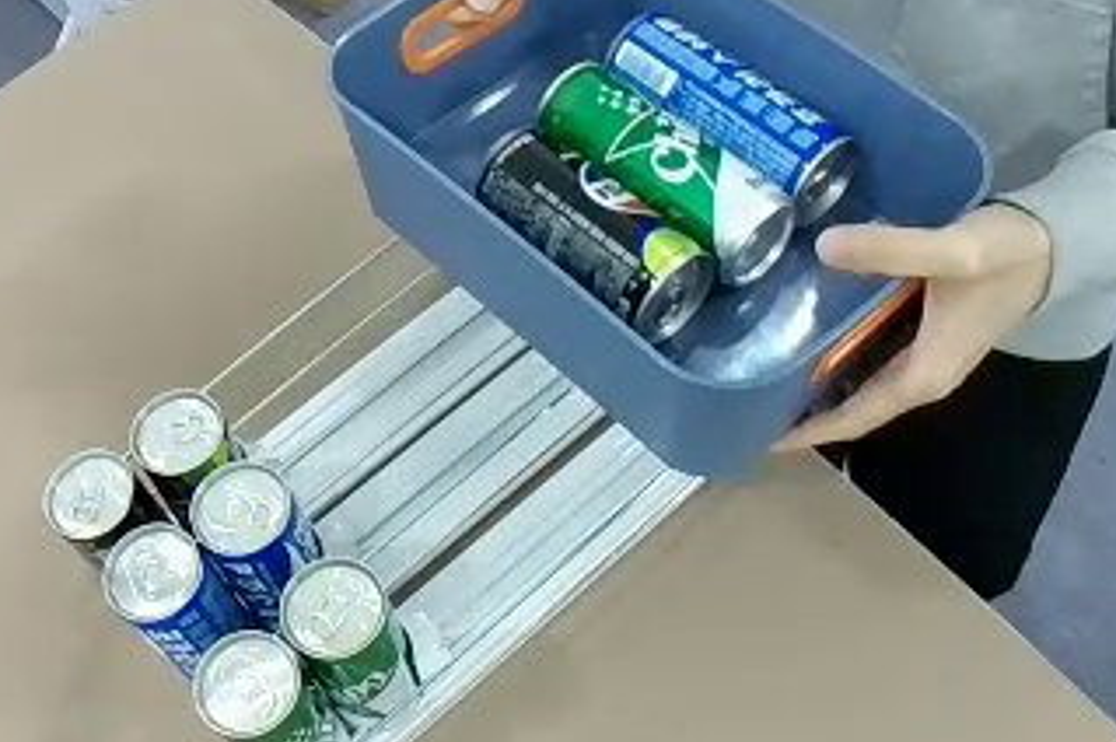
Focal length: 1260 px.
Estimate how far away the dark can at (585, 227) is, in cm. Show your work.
Actual size ≈ 12.0 cm
Edge pixels: (491, 156), (698, 311)
Size in pixels = √((698 − 491)² + (311 − 156)²) = 259 px
Distance = focal length × actual size ÷ size in pixels = 1260 × 12.0 ÷ 259 = 58.4 cm
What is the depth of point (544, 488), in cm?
75.6
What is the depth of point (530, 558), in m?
0.738
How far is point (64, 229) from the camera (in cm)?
86.1
